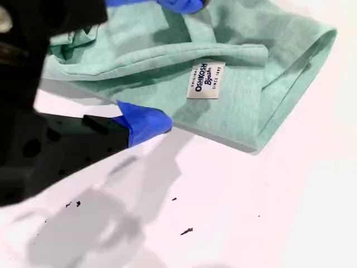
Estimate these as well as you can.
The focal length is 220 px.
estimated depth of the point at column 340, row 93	10.3 cm
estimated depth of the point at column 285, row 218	9.5 cm
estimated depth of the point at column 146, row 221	11.2 cm
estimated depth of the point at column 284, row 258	9.0 cm
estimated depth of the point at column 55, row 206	13.3 cm
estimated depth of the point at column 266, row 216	9.7 cm
